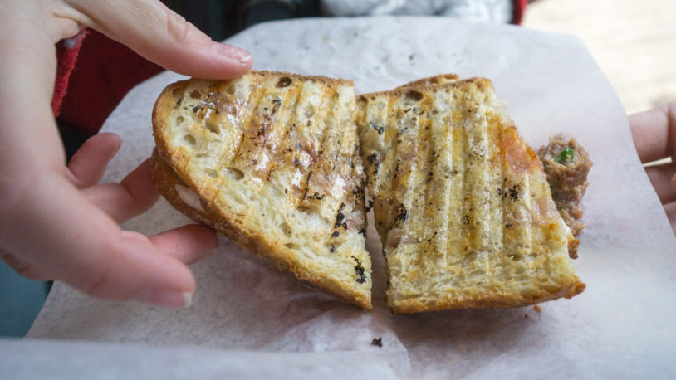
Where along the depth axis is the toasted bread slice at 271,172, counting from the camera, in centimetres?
About 28.6 centimetres
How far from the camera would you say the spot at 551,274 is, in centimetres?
About 26.9 centimetres
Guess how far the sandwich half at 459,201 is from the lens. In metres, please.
About 0.288 metres
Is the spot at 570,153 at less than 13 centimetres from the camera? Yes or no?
No
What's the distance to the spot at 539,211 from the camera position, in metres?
About 0.280 metres
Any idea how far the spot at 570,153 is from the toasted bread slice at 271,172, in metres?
About 0.120 metres
